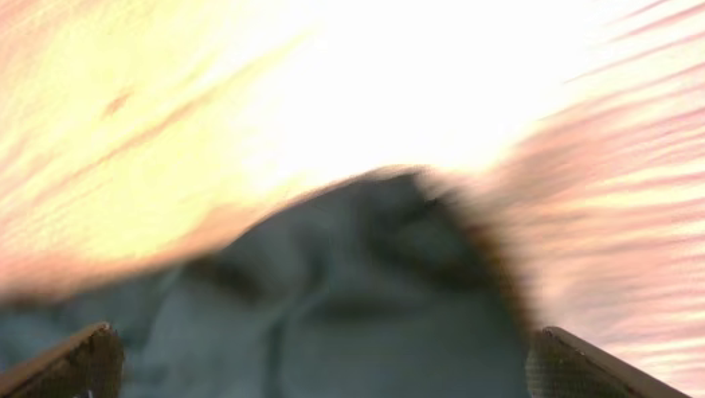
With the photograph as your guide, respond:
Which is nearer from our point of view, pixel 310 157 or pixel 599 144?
pixel 599 144

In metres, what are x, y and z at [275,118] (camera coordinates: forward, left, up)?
(0.250, 0.045, 0.046)

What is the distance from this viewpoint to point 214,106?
0.26 metres

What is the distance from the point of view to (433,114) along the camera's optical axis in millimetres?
225

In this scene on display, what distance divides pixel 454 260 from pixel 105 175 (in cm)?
24.1

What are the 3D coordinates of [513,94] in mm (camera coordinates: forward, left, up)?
(212, -77, 50)

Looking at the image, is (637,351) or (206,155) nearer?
(637,351)

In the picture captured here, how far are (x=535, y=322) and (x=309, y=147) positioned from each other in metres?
0.15

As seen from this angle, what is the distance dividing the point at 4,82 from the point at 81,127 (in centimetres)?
8.1

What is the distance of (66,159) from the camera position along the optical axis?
0.996 ft

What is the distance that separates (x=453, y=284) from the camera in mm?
229

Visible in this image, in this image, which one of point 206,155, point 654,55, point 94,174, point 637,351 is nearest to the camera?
point 654,55

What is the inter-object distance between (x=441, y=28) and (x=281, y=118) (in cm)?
9.9

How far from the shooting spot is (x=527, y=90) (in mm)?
210

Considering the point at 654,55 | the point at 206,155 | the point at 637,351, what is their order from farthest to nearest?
the point at 206,155 > the point at 637,351 > the point at 654,55

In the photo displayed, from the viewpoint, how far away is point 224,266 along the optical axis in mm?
274

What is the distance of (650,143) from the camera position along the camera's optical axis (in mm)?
201

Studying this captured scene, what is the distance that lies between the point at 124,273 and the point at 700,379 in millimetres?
341

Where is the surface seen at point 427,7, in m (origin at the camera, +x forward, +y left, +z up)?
(0.216, -0.037, 0.095)

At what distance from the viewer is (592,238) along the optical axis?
0.21m

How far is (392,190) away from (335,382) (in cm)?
11.3

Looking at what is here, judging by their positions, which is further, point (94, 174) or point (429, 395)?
point (94, 174)

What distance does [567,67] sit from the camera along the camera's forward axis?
0.20 meters
